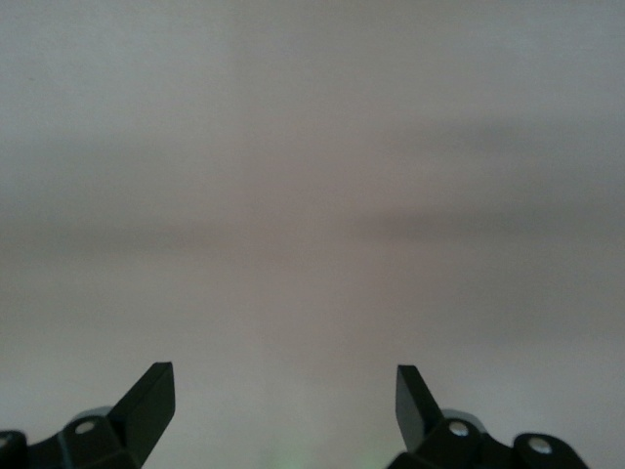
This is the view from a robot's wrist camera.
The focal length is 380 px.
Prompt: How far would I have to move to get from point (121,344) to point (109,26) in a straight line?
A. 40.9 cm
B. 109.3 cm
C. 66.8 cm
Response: A

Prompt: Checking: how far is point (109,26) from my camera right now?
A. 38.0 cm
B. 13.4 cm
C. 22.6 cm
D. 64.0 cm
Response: A

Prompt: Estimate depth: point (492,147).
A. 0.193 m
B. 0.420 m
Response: B

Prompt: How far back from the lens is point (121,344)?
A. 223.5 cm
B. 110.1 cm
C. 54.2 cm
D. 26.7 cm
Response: C

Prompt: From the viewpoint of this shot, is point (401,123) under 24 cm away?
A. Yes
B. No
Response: B

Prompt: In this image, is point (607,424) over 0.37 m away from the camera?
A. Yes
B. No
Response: A

